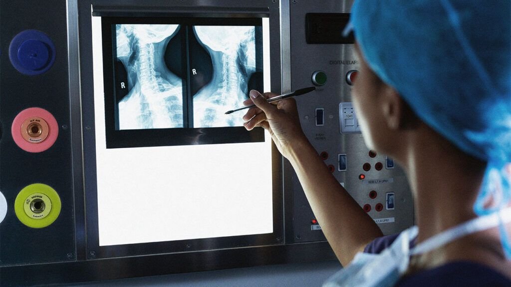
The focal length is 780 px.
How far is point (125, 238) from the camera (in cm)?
144.7
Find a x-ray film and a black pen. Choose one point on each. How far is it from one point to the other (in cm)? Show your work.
X-ray film: pixel (181, 80), depth ≈ 145.6 cm
Black pen: pixel (279, 98), depth ≈ 140.7 cm
Offset across the image ≈ 18.4 cm
Depth offset = 145.6 - 140.7 = 4.9 cm
Distance = √(offset across the image² + depth offset²) = √(18.4² + 4.9²) = 19.0 cm
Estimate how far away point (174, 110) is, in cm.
145.6
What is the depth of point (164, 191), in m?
1.46
